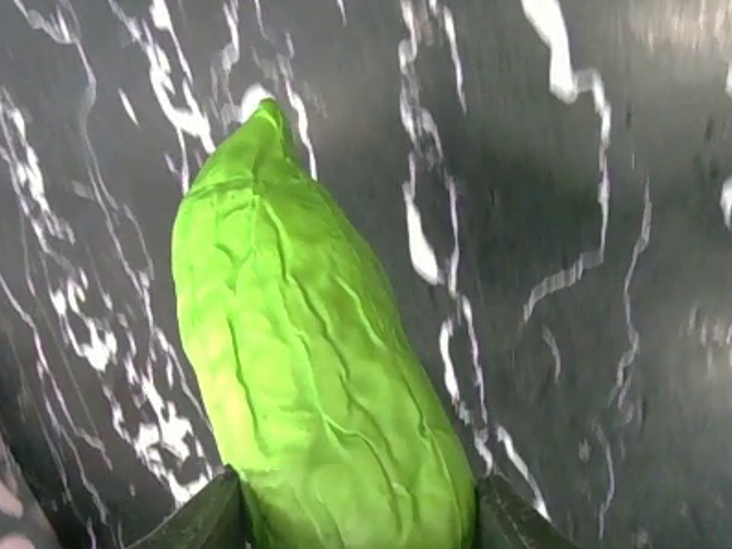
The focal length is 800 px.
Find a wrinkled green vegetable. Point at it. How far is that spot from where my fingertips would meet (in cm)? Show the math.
Where the fingertips would meet: at (359, 486), depth ≈ 14.9 cm
Wrinkled green vegetable: at (325, 397), depth ≈ 13.6 cm
Forward = object depth - fingertip depth = 13.6 - 14.9 = -1.3 cm
Right of the fingertips ≈ -0.6 cm
Down from the fingertips ≈ -1.7 cm
Straight-line distance = √(forward² + right² + down²) = √((-1.3)² + (-0.6)² + (-1.7)²) = 2.2 cm
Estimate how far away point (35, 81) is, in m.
0.330
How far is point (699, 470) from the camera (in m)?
0.247
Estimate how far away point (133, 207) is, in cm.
32.8
